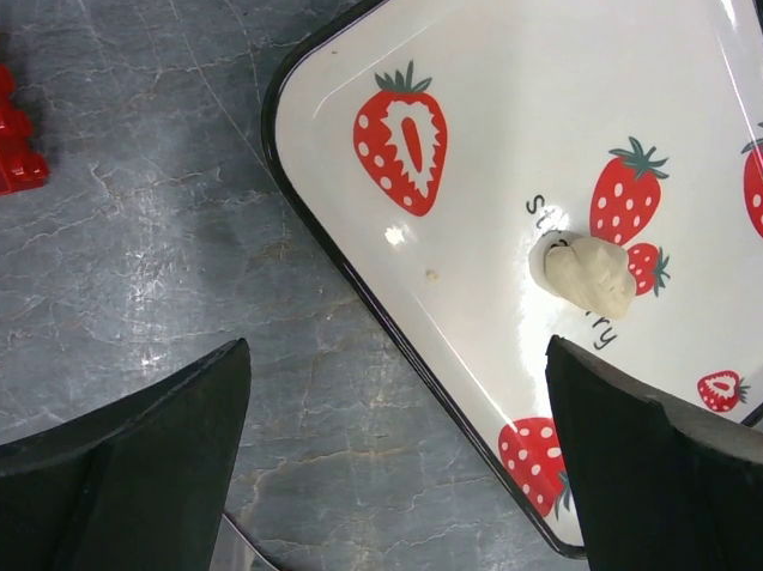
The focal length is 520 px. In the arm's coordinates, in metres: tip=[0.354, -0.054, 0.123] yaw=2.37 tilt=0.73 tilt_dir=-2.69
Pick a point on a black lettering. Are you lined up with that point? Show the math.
Black lettering: pixel (543, 212)
Going straight down, the gripper lands at: (333, 278)
Error right in the image ~ 0.114 m
Error up in the image ~ 0.031 m
Image right, in the arm's axes = (cos(yaw), sin(yaw)) = (cos(2.37), sin(2.37)) = (-0.717, 0.697)
Image up, in the arm's axes = (-sin(yaw), cos(yaw)) = (-0.697, -0.717)
Move = error right * image right + error up * image up = 0.114 * (-0.717, 0.697) + 0.031 * (-0.697, -0.717) = (-0.103, 0.057) m
Goal = tip + move = (0.354, -0.054) + (-0.103, 0.057) = (0.251, 0.003) m
Length of the move = sqrt((-0.103)**2 + 0.057**2) = 0.118 m
Lined up (within 0.02 m)? 0.118 >= 0.02, so no
